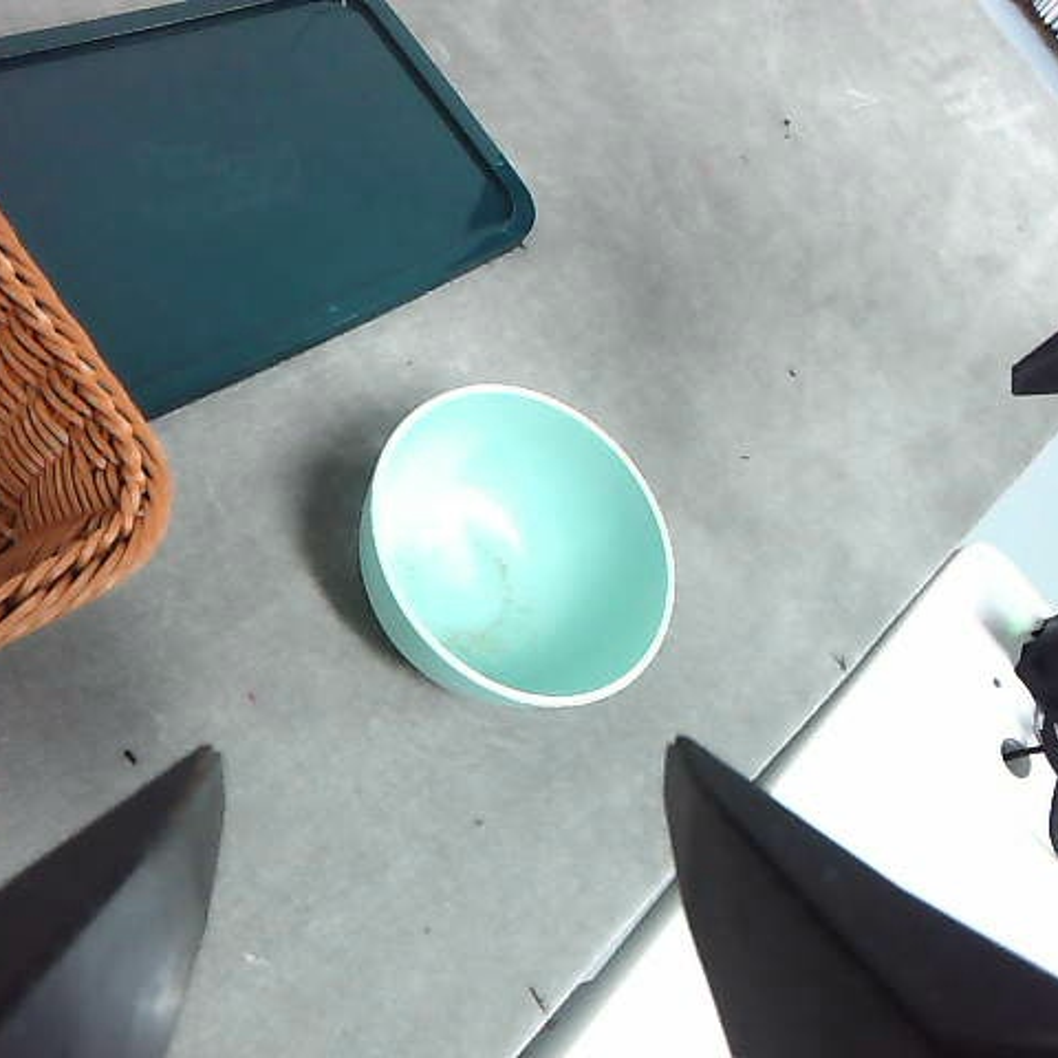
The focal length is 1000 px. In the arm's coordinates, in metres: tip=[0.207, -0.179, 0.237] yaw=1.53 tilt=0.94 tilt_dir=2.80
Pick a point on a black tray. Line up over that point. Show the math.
Black tray: at (210, 186)
Spot straight below the gripper: (175, 969)
Error right in the picture ≈ -0.029 m, ignoring height (the point only appears right of the landing spot because of the viewpoint)
Error up in the picture ≈ 0.292 m
Picture right, in the arm's axes = (cos(yaw), sin(yaw)) = (cos(1.53), sin(1.53)) = (0.041, 0.999)
Picture up, in the arm's axes = (-sin(yaw), cos(yaw)) = (-0.999, 0.041)
Move = error right × picture right + error up × picture up = -0.029 × (0.041, 0.999) + 0.292 × (-0.999, 0.041) = (-0.293, -0.017) m
Target = tip + move = (0.207, -0.179) + (-0.293, -0.017) = (-0.086, -0.196) m
Distance to move = √((-0.293)² + (-0.017)²) = 0.293 m
Lined up already (within 0.02 m)? 0.293 ≥ 0.02, so no
